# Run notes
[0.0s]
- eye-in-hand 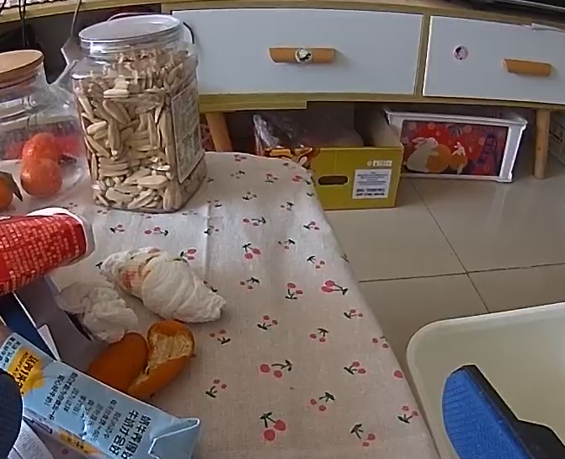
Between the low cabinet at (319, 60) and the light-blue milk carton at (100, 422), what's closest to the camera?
the light-blue milk carton

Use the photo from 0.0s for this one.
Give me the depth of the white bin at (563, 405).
0.448 metres

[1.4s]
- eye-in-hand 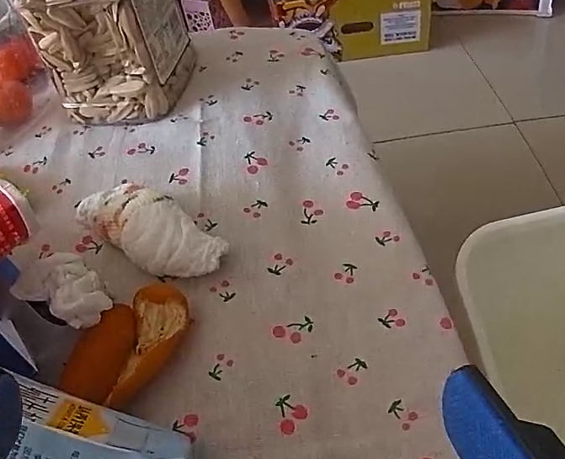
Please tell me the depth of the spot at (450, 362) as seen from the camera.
0.228 metres

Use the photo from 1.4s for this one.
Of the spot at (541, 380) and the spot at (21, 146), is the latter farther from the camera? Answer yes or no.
no

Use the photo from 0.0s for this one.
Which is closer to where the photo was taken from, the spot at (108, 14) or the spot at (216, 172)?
the spot at (216, 172)

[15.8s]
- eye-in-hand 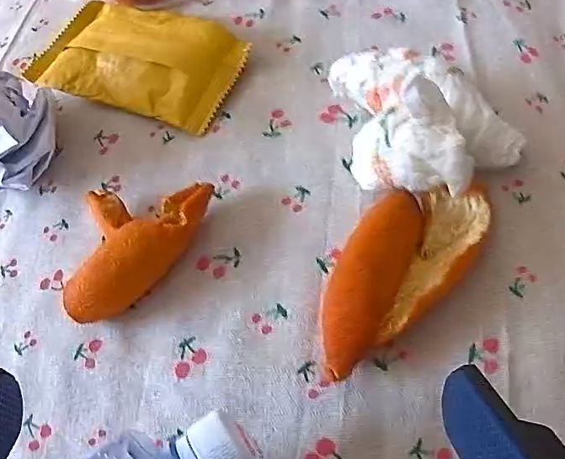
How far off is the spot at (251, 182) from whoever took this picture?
0.234 metres

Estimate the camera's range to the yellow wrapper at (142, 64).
0.264 metres

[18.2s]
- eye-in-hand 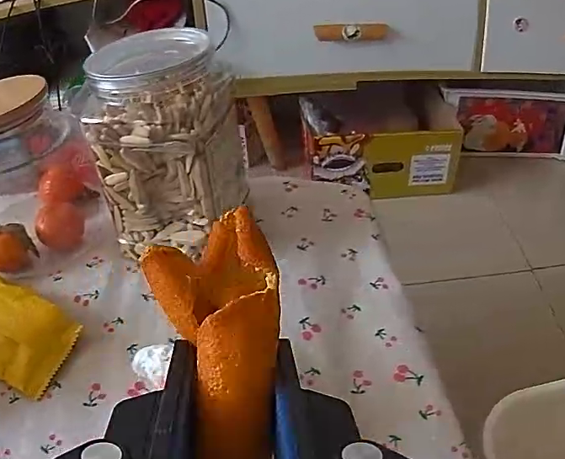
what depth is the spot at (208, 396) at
0.100 metres

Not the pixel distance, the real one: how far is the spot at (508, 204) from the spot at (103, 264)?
0.788 metres

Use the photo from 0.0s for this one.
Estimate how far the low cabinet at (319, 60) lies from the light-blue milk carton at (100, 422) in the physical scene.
0.859 metres

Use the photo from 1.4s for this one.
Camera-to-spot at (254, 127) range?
0.330 metres

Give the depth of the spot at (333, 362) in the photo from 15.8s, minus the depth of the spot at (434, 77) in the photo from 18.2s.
-0.719 metres

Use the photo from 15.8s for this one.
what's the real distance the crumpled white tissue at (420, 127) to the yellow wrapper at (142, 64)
0.159 metres

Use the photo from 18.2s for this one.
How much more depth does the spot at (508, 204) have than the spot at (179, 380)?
0.823 metres

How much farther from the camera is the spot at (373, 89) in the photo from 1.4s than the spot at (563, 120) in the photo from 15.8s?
0.618 metres

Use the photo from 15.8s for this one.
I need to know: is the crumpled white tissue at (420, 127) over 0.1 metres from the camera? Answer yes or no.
yes

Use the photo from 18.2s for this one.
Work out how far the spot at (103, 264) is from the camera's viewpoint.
0.375 metres

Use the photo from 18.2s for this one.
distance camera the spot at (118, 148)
0.312 metres

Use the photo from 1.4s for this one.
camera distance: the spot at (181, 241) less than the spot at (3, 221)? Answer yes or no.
no

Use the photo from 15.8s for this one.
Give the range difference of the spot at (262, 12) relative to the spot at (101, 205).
0.067 metres

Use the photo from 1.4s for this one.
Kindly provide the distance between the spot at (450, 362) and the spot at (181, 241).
0.142 metres

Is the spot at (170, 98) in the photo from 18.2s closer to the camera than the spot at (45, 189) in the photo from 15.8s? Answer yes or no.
no

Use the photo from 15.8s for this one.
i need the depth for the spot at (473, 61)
0.243 metres

